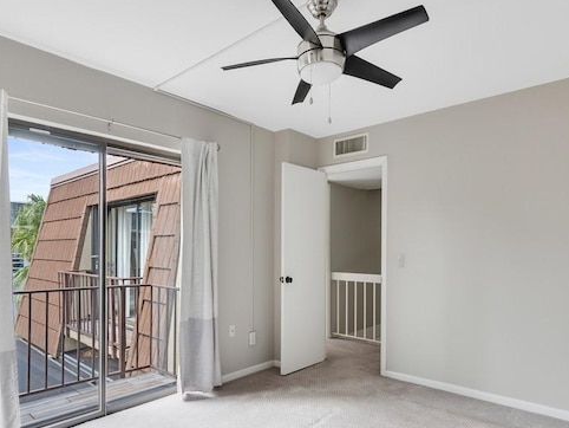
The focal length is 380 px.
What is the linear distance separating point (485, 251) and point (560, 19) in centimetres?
170

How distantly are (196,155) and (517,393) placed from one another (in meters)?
3.20

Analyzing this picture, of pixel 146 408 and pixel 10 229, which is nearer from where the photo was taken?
pixel 10 229

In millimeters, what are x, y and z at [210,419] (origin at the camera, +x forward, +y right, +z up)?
(2629, -538, -1487)

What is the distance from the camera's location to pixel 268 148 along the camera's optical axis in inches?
162

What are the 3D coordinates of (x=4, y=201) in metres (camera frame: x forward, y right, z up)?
(2.13, -1.66, 0.07)

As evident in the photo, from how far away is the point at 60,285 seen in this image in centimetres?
347

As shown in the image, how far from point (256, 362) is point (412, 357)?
1.50 meters

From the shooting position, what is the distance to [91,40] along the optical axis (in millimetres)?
2335

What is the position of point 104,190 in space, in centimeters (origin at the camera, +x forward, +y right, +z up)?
(274, -134, 17)

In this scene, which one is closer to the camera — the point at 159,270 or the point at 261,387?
the point at 261,387

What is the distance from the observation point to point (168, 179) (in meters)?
4.03

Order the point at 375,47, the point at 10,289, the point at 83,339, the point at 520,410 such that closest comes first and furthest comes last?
the point at 10,289 < the point at 375,47 < the point at 520,410 < the point at 83,339

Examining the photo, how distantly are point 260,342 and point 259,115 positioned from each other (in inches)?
89.1

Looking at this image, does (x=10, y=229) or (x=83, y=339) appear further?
(x=83, y=339)

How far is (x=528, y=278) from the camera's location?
3060 mm

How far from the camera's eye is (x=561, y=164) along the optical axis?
9.86ft

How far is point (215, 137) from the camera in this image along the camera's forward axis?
3509 mm

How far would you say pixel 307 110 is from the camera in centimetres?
358

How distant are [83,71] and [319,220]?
8.52 ft

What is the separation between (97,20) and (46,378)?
286 centimetres

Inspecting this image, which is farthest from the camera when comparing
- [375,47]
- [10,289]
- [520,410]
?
[520,410]

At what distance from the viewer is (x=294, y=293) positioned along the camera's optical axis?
3807 mm
